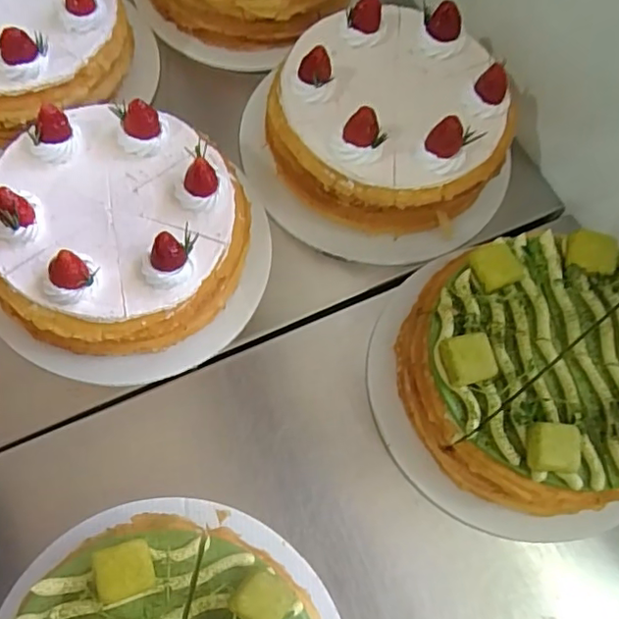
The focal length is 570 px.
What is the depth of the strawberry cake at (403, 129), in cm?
42.4
